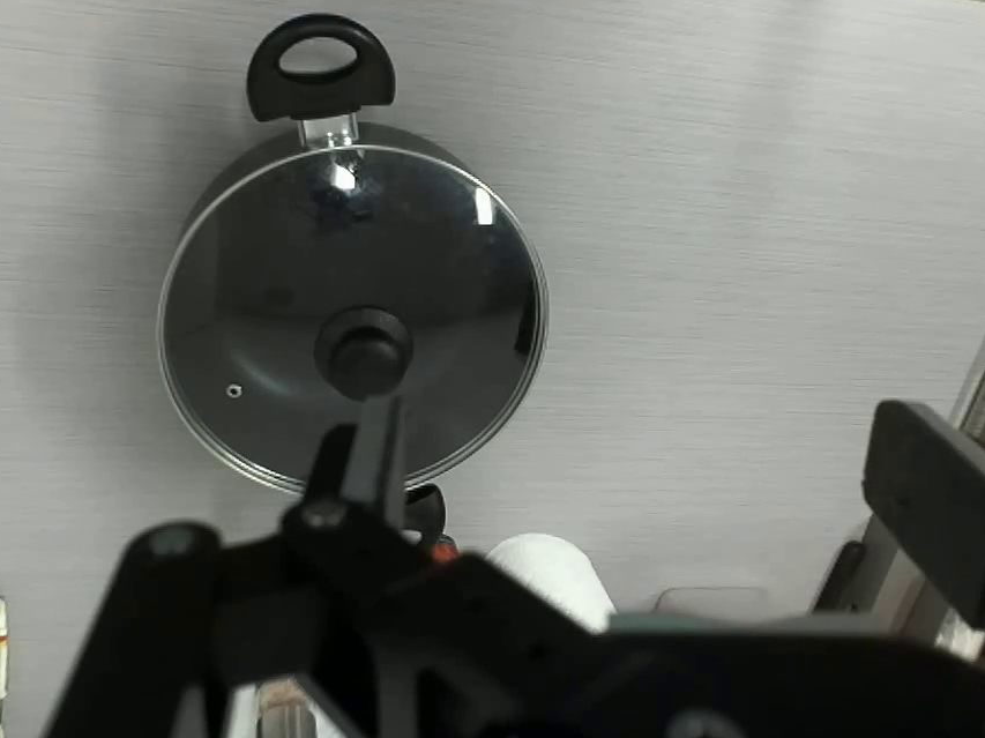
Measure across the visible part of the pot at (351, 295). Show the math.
Physical span ≈ 25.5 cm
Edges: (284, 489), (423, 139)
Span in pixels = √((423 − 284)² + (489 − 139)²) = 377 px
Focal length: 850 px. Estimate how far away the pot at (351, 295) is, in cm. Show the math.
Distance = focal length × physical span / span in pixels = 850 × 25.5 / 377 = 57.5 cm
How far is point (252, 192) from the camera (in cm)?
50.2
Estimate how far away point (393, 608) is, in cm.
9.3
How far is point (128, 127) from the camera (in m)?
0.569
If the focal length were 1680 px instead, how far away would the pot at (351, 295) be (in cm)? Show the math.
Distance = focal length × physical span / span in pixels = 1680 × 25.5 / 377 = 113.6 cm
